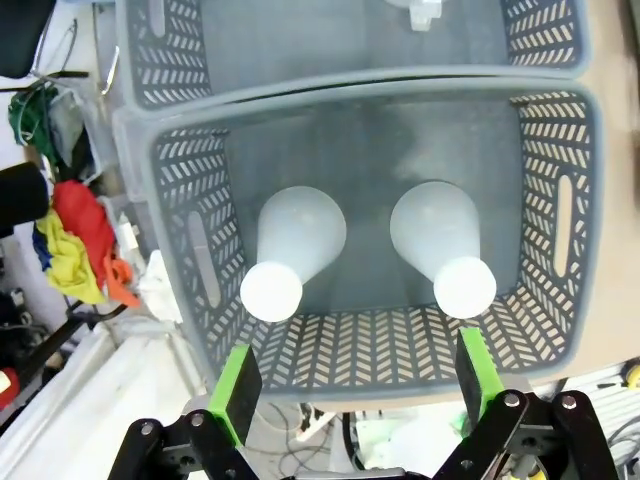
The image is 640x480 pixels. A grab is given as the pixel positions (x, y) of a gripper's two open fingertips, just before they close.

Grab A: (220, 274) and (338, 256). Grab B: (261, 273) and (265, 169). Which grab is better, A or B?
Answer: A

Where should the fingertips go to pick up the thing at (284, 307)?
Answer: [[250, 233], [315, 310]]

